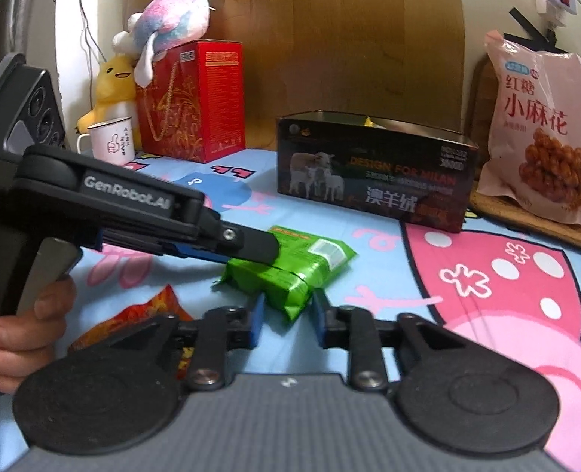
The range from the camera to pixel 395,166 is 23.8 centimeters.
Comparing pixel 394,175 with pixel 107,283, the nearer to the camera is pixel 107,283.
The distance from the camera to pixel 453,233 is 23.6 centimeters.
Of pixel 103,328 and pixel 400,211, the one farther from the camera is pixel 400,211.
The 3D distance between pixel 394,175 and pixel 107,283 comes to 26.3 centimeters.
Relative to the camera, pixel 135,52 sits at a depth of 37.6 centimeters.
